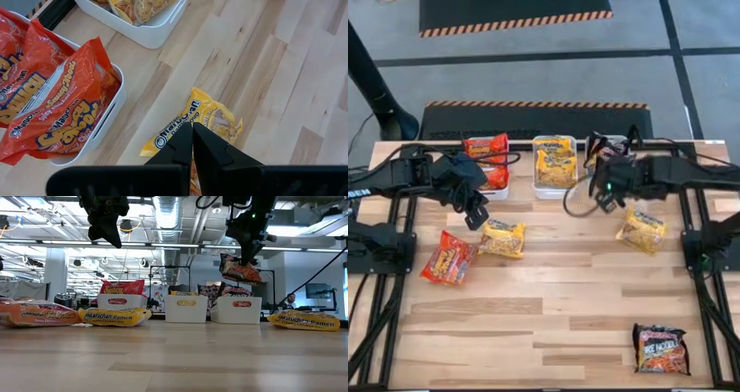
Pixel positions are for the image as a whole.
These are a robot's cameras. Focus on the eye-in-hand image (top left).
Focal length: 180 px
shallower of the surface at column 308, row 164 and the surface at column 90, row 89: The surface at column 90, row 89
closer: the surface at column 119, row 105 or the surface at column 44, row 60: The surface at column 44, row 60
d(the surface at column 308, row 164, the yellow packet at column 196, row 117): 23.0 cm
camera depth of the yellow packet at column 196, row 117: 28.1 cm
the surface at column 324, row 150 vs the surface at column 193, row 100 nearer camera: The surface at column 193, row 100
depth of the surface at column 308, row 81: 35.4 cm
